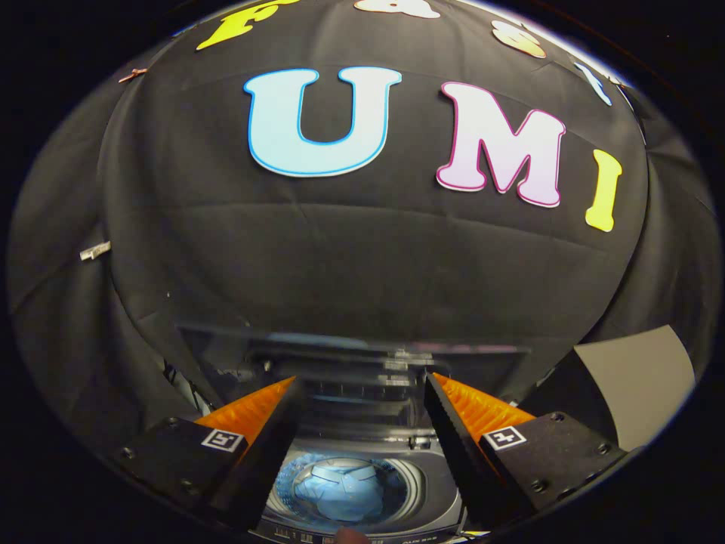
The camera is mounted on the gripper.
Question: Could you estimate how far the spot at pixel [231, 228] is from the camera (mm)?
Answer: Approx. 494 mm.

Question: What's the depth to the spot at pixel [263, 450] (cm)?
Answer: Approx. 6.6 cm.

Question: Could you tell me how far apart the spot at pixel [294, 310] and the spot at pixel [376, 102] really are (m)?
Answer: Approx. 0.583 m.

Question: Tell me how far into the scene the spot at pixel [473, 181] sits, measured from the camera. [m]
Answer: Approx. 0.471 m.

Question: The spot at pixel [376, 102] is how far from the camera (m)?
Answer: Approx. 0.381 m.

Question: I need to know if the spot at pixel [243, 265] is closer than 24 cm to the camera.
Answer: No.

